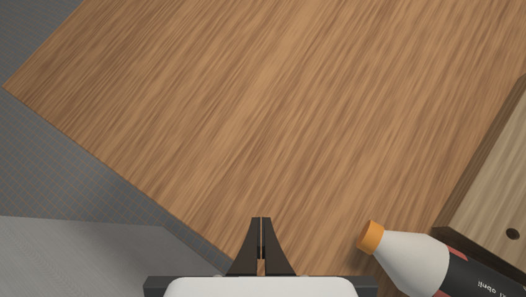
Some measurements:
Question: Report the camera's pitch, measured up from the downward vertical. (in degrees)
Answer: 23

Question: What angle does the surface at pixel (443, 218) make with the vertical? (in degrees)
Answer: 0

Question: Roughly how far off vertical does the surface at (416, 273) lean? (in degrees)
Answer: 57

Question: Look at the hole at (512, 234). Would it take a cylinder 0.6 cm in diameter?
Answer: yes

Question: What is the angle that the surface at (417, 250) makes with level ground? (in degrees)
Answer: 32

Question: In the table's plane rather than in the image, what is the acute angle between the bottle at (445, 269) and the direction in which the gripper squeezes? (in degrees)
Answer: 32

